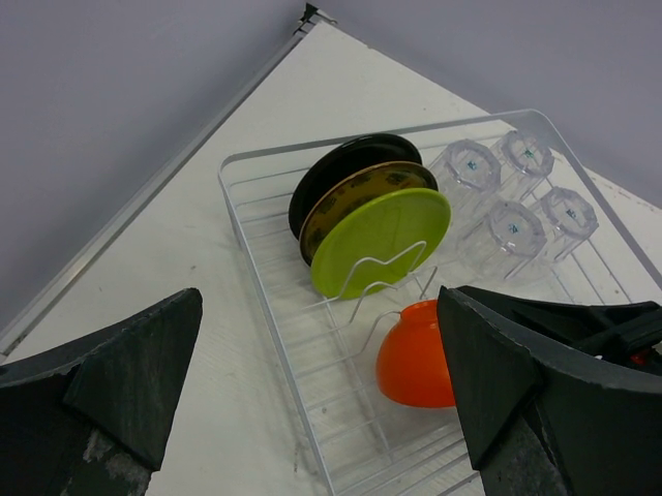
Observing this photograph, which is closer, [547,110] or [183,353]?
[183,353]

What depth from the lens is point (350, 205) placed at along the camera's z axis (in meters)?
0.352

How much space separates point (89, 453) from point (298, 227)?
30.6cm

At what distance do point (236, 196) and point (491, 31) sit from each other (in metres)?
0.456

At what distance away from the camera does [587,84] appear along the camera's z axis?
1.951ft

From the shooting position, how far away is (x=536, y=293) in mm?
506

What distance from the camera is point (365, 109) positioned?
58.2 cm

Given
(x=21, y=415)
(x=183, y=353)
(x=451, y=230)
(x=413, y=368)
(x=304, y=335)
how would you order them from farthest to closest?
(x=451, y=230) > (x=304, y=335) > (x=413, y=368) > (x=183, y=353) > (x=21, y=415)

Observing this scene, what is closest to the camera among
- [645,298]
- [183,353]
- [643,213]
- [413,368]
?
[183,353]

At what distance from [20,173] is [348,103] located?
1.321 feet

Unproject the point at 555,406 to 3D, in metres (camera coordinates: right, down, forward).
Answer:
(0.039, 0.028, 0.072)

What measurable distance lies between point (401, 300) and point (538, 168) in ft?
0.706

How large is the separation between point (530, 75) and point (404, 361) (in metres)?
0.529

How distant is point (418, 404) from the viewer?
31.1 centimetres

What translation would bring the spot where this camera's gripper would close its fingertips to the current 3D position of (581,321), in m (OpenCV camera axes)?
(0.157, 0.019, 0.096)

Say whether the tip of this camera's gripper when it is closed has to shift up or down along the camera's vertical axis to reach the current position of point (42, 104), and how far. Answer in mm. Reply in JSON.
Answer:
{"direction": "up", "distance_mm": 138}

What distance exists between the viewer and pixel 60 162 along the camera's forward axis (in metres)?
0.357

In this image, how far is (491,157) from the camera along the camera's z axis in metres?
0.440

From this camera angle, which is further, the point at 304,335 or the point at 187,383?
the point at 304,335

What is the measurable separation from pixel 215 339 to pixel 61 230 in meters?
0.191

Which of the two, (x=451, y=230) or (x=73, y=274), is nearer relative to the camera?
(x=73, y=274)

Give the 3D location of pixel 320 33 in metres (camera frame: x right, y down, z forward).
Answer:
(-0.028, -0.347, 0.639)

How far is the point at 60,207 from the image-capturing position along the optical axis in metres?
0.386

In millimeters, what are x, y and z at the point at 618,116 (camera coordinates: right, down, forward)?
(429, -207, 610)

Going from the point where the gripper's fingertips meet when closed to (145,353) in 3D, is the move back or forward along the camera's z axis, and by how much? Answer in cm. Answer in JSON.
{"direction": "back", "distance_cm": 4.3}

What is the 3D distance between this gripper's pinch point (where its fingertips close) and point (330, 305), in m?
0.282

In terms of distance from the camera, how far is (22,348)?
344 millimetres
